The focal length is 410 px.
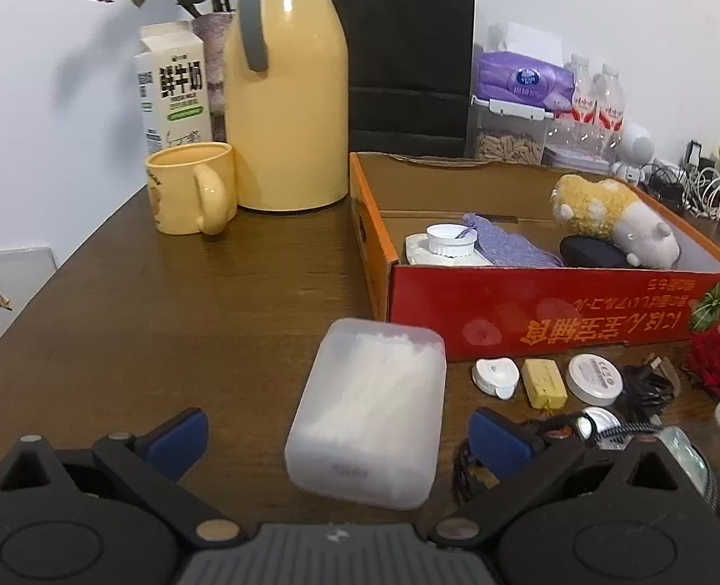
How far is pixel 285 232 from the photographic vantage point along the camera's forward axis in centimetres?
39.7

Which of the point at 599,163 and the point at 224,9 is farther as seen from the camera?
the point at 599,163

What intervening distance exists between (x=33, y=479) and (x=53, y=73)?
806 mm

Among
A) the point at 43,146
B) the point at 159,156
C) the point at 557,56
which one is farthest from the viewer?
the point at 43,146

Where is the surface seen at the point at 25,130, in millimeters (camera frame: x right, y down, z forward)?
(-660, -336, 567)

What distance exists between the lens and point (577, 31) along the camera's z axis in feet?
1.729

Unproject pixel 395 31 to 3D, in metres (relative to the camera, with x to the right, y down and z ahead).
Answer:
(0.050, -0.343, 0.458)

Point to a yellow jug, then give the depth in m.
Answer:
(286,92), 0.367 m

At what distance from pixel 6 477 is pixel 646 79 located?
92.0cm

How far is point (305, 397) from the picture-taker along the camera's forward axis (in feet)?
0.567

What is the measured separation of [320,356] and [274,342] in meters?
0.078

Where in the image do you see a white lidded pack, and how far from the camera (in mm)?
(418,253), 330 mm

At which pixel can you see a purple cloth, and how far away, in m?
(507, 243), 0.335 m

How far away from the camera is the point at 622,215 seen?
0.323 metres

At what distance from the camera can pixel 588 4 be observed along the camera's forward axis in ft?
1.629

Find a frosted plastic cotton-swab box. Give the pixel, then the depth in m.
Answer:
[371, 415], 0.165 m

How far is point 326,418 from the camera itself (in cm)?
16.2

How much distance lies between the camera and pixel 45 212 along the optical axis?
66.6 centimetres

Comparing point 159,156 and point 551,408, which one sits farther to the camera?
point 159,156

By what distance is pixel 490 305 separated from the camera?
0.222 m

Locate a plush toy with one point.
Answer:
[610, 217]

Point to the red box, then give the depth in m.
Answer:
[551,310], 0.230 m

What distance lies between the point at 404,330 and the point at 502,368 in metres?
0.072
